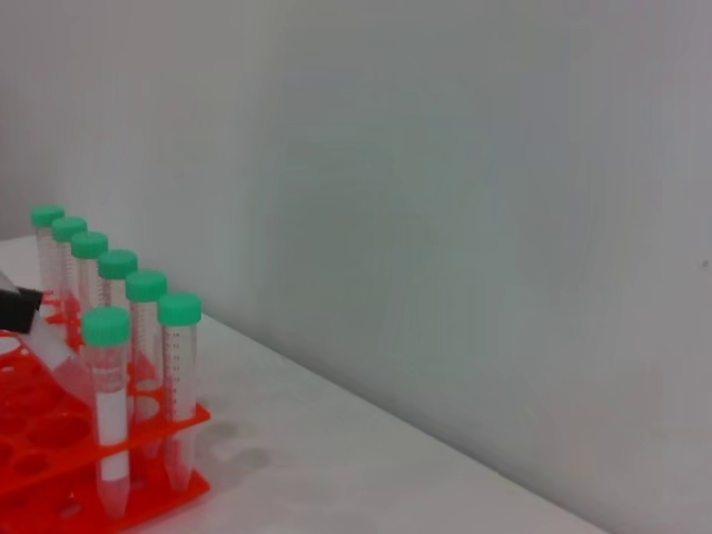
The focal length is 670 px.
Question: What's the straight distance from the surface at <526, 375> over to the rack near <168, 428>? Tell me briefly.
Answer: The distance is about 211mm.

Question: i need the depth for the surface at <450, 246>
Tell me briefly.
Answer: That's 424mm.

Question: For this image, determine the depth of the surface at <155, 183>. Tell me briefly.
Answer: 615mm from the camera.

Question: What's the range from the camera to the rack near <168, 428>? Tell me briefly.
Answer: Close to 355mm.

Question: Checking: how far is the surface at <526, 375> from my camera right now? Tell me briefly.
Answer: The depth is 413mm.

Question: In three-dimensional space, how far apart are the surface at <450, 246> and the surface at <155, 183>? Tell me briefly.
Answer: 316mm or so.

